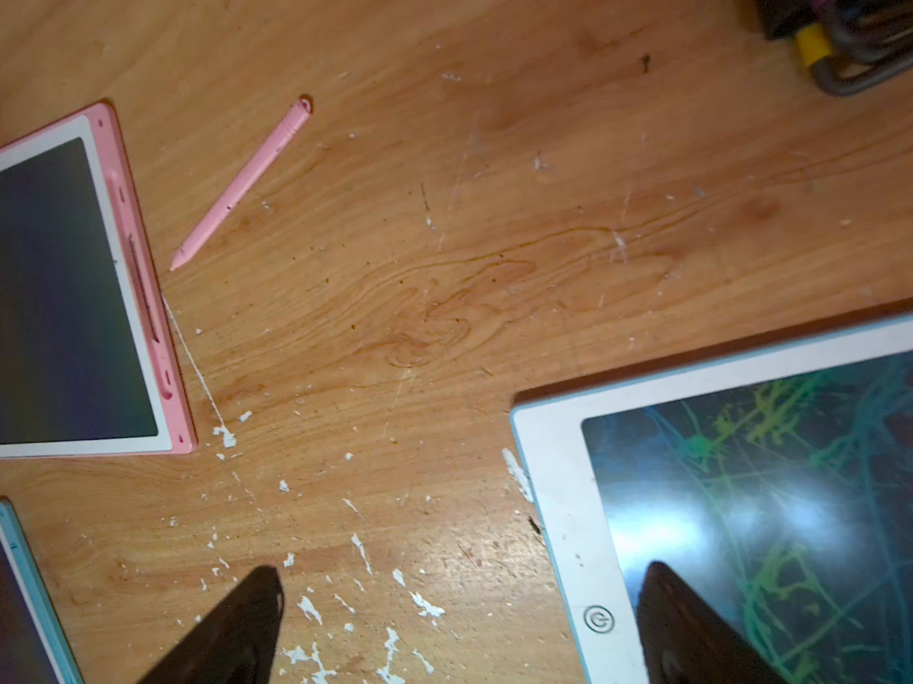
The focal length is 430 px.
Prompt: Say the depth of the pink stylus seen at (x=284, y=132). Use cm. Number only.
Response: 21

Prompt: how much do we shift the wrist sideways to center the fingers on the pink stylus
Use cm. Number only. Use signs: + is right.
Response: -9

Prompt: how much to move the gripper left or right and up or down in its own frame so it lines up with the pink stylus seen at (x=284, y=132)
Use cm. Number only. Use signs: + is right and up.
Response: -9, 8

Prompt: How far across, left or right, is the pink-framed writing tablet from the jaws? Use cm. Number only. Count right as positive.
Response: -30

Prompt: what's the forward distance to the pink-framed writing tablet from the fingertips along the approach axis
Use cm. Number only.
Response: 21

